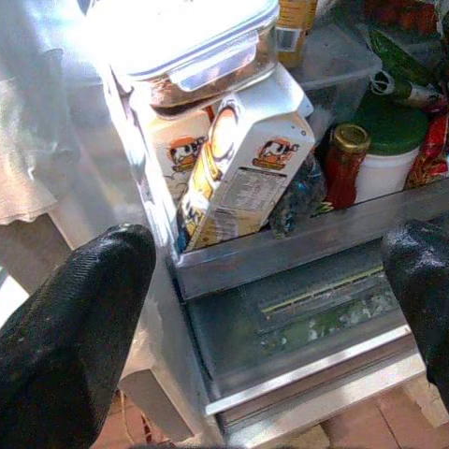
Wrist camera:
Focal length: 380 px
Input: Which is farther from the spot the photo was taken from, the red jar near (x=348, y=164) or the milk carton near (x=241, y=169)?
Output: The red jar is deeper.
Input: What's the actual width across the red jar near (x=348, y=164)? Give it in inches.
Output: My estimate is 1.5 inches.
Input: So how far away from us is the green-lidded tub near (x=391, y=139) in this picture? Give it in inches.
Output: That's 15.9 inches.
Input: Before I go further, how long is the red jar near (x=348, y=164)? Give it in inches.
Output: Maybe 3.6 inches.
